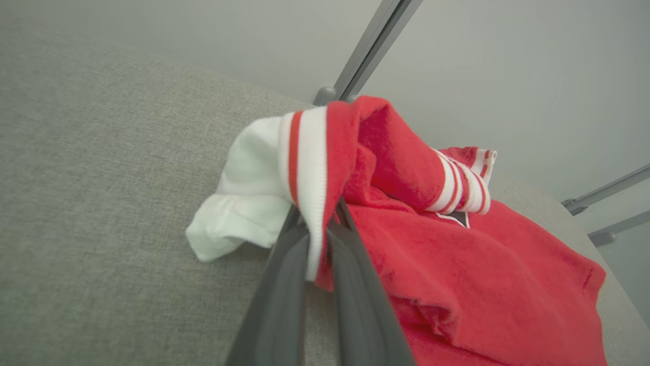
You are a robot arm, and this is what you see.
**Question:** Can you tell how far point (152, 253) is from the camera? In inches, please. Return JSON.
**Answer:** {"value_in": 4.8}

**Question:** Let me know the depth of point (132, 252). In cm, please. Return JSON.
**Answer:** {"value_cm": 11.7}

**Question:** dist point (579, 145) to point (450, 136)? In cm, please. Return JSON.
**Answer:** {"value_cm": 37.8}

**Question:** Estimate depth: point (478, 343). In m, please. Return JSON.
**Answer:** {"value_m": 0.137}

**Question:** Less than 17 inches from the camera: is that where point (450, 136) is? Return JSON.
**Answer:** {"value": false}

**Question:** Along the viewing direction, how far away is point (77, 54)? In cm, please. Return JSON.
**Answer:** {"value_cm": 18.3}

